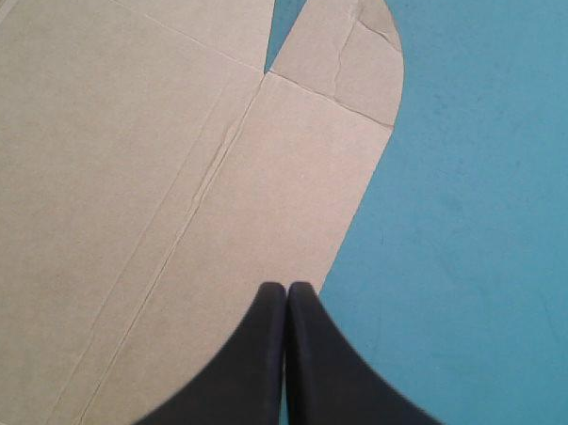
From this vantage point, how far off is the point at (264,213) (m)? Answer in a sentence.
From the lens, the point at (264,213) is about 0.312 m away.
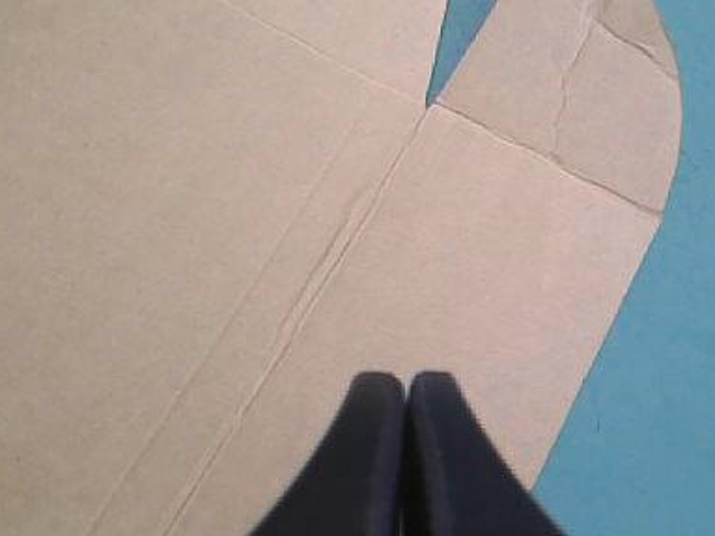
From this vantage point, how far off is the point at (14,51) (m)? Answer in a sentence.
From the lens, the point at (14,51) is about 0.354 m away.
